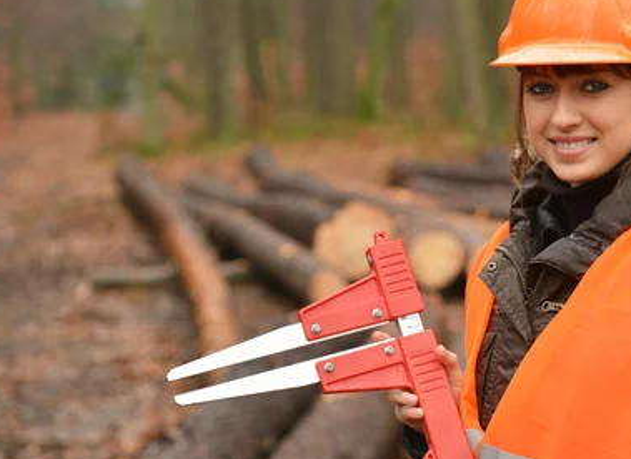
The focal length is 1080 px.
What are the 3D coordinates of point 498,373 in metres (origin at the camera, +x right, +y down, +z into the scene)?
(0.36, 0.29, 2.12)

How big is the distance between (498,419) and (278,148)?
61.0ft

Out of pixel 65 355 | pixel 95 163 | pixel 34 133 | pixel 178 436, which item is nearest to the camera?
pixel 178 436

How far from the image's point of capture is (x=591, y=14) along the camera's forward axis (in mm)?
1973

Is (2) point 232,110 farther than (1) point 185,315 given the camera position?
Yes

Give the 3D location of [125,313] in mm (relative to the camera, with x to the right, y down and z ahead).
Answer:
(-1710, 759, 9799)

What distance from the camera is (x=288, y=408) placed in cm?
584

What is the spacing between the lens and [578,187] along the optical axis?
6.86 feet

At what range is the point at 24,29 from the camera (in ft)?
160

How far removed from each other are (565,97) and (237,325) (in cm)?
626

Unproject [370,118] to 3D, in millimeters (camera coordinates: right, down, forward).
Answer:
(1127, -2269, 22011)

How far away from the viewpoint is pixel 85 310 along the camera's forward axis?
9912 mm

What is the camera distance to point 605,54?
1.94m

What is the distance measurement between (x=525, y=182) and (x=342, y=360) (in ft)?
1.77

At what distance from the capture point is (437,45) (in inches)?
1362

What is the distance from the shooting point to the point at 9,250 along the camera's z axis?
1315 cm

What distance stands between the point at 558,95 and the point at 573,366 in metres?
0.53

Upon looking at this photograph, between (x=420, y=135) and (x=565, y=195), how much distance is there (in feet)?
56.1

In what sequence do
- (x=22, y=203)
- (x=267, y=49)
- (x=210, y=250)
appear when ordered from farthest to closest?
(x=267, y=49) → (x=22, y=203) → (x=210, y=250)

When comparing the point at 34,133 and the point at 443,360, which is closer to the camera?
the point at 443,360

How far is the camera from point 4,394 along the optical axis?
7.53m

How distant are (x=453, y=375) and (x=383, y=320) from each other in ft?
0.81

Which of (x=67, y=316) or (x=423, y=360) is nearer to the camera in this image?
(x=423, y=360)
